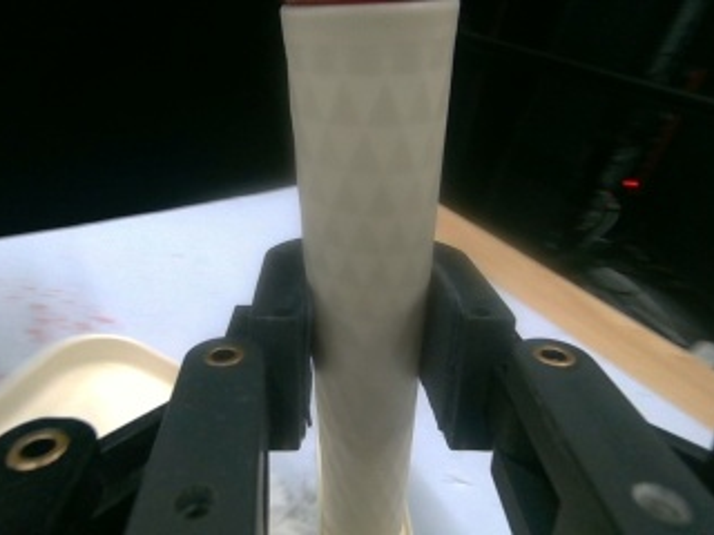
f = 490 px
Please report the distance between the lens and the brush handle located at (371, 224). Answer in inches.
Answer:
3.0 inches.
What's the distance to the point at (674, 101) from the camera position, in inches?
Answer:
37.1 inches.
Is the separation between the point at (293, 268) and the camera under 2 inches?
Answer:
No.
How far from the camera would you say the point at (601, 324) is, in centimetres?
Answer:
40.8 centimetres.
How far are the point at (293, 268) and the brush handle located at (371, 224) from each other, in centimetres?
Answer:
2.4 centimetres.
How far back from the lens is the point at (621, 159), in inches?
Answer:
67.2 inches.
